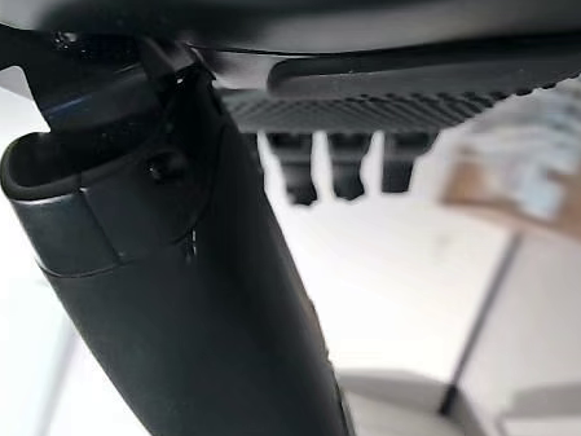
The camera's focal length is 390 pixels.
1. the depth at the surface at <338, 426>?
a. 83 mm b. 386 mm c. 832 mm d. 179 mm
a
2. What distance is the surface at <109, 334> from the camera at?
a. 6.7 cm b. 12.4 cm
a
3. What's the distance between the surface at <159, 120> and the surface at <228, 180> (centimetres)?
1.4 cm
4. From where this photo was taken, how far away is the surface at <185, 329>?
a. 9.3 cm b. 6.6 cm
b
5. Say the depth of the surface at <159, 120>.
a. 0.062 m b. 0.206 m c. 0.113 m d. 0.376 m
a
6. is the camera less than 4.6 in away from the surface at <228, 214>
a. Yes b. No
a
